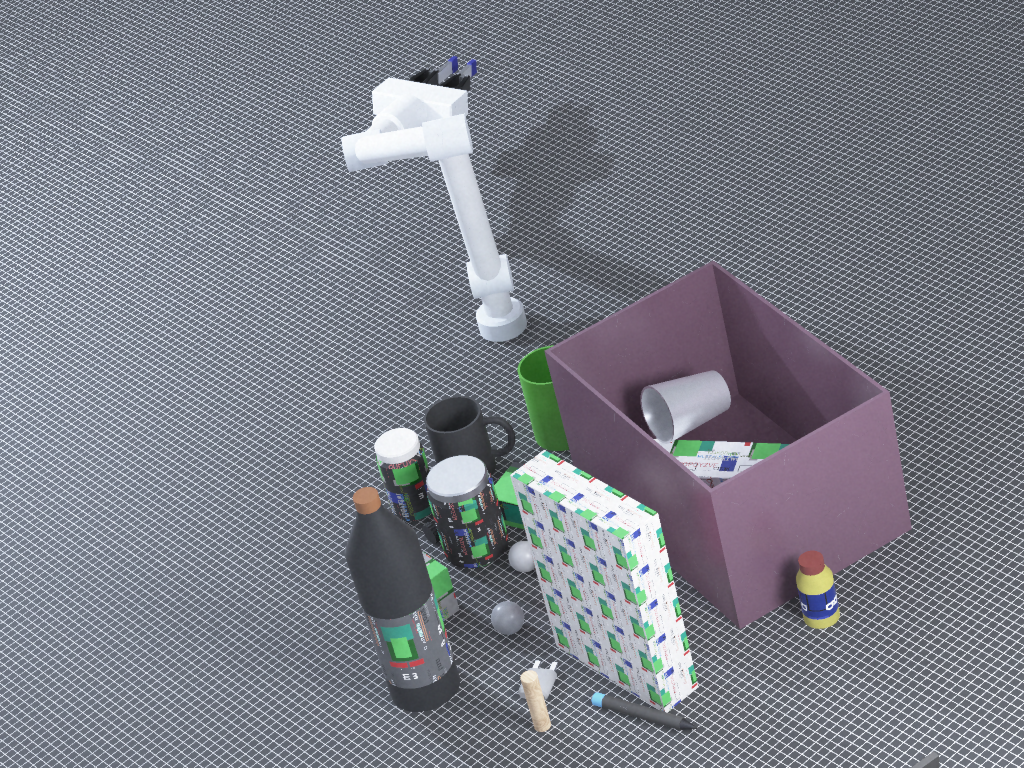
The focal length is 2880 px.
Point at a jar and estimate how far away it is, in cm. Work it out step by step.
Pixel: (466, 512)
Edges: (450, 457), (482, 565)
Size in the image = √((482 − 450)² + (565 − 457)²) = 113 px
Actual size ≈ 14.4 cm
Depth = focal length × actual size ÷ size in the image = 2880 × 14.4 ÷ 113 = 367.0 cm
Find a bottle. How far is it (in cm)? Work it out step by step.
Pixel: (400, 607)
Edges: (363, 609), (432, 587)
Size in the image = √((432 − 363)² + (609 − 587)²) = 72 px
Actual size ≈ 8.6 cm
Depth = focal length × actual size ÷ size in the image = 2880 × 8.6 ÷ 72 = 344.0 cm
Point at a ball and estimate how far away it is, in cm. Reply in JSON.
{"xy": [521, 557], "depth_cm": 362.2}
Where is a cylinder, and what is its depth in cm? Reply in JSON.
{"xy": [535, 701], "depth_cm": 338.6}
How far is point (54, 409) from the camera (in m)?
4.14
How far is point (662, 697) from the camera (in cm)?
338.1
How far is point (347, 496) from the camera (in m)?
3.84
